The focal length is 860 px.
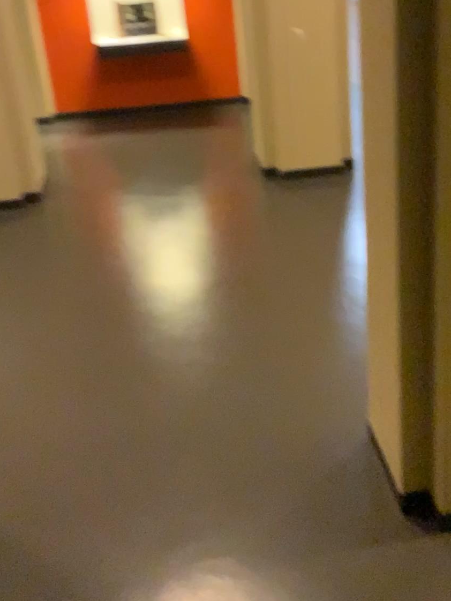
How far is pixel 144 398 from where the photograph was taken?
14.7ft

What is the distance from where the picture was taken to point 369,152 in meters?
3.07

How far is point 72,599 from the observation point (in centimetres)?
336

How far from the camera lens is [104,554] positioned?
3545 millimetres

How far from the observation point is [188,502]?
376 centimetres

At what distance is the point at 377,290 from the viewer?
3.28 m

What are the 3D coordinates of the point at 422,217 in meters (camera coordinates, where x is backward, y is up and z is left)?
(-3.05, 0.30, -0.71)

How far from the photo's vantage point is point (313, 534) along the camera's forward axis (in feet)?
11.5

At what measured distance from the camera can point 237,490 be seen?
149 inches

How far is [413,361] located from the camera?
333cm

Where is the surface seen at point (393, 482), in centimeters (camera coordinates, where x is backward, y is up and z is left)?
(-363, -76, -71)

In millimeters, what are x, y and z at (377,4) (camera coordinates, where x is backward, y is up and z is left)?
(-2791, 994, -510)
